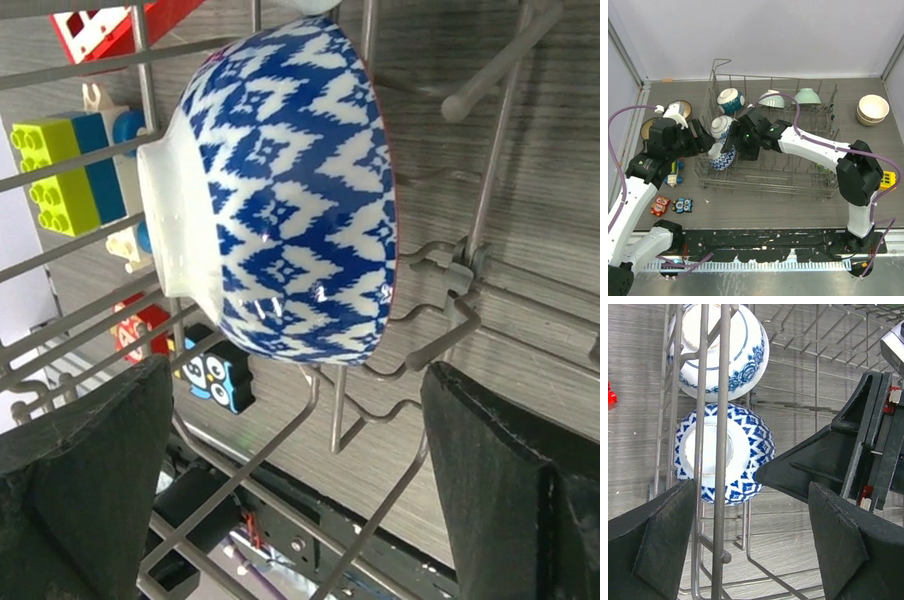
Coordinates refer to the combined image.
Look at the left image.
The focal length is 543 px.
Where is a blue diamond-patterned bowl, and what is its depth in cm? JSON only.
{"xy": [284, 188], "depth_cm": 13.2}
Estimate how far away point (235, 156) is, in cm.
13.5
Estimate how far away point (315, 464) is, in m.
0.379
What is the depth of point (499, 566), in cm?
9.2
